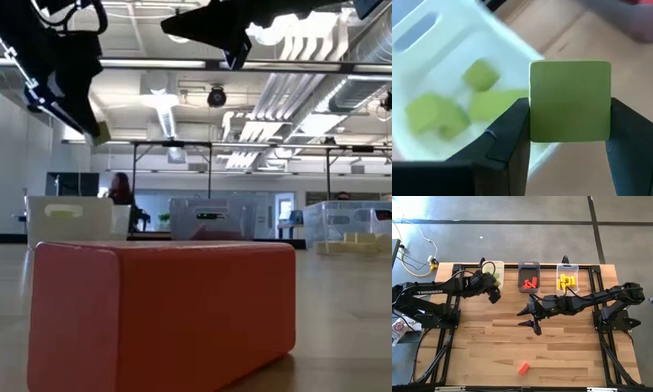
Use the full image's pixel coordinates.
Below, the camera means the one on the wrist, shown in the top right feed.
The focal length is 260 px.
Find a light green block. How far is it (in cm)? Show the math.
Position in the image: (570, 101)
Edge pixels: (529, 102), (610, 100)
Size in pixels = √((610 − 529)² + (102 − 100)²) = 81 px
True size ≈ 3.0 cm
Distance = focal length × true size / size in pixels = 260 × 3.0 / 81 = 9.6 cm
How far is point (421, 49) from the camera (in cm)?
29.7
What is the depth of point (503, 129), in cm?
7.7
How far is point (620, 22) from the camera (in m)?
0.282
